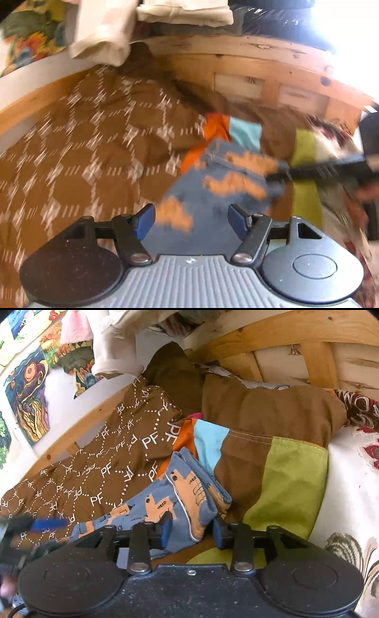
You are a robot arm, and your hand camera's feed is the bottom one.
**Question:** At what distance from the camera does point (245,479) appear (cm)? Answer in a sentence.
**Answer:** From where the picture was taken, point (245,479) is about 14.3 cm away.

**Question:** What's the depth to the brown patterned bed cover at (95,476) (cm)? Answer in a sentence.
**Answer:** The brown patterned bed cover at (95,476) has a depth from the camera of 36.5 cm.

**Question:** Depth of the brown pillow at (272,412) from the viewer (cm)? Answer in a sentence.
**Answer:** The brown pillow at (272,412) appears at a camera distance of 13.3 cm.

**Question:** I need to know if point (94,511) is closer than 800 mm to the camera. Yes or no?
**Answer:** yes

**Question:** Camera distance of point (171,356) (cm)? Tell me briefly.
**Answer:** The distance from the camera to point (171,356) is 38.1 cm.

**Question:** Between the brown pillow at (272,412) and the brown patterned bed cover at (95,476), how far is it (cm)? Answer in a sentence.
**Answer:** The distance from the brown patterned bed cover at (95,476) to the brown pillow at (272,412) is 37.7 cm.

